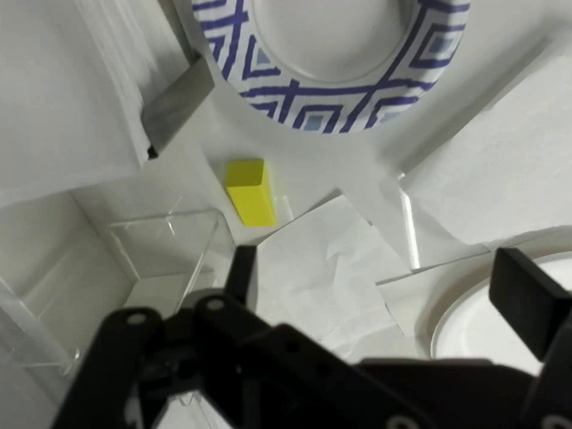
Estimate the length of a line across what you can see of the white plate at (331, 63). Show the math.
True span ≈ 13.6 cm
Opposite edges: (219, 66), (445, 66)
Span in pixels = 445 - 219 = 226 px
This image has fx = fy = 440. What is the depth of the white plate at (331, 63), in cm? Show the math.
Depth = focal length * true span / span in pixels = 440 * 13.6 / 226 = 26.5 cm
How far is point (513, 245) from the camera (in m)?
0.36
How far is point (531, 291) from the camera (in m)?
0.13
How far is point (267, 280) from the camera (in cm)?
42.2
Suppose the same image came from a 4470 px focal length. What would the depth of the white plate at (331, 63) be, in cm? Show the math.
Depth = focal length * true span / span in pixels = 4470 * 13.6 / 226 = 269.0 cm
